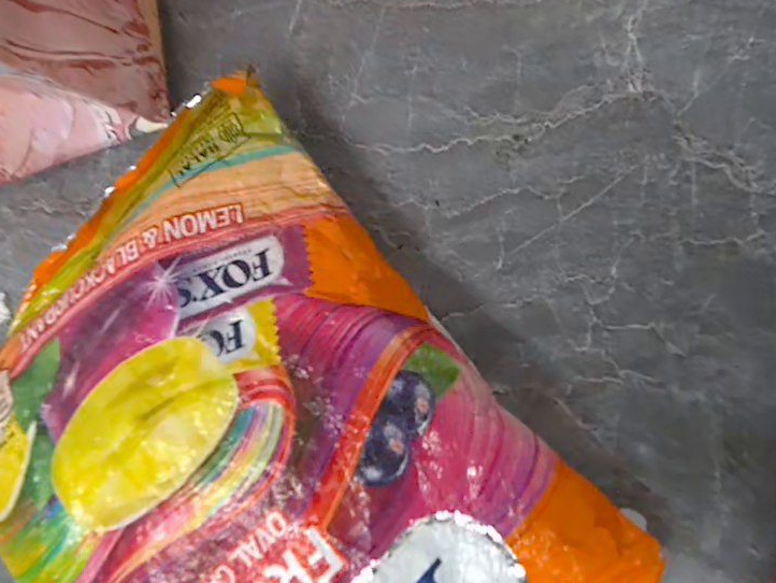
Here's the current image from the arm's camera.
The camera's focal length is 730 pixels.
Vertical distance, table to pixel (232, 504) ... 4 cm
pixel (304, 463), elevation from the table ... 4 cm
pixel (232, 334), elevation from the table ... 4 cm
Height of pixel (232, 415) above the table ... 4 cm
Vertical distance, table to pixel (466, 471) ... 3 cm
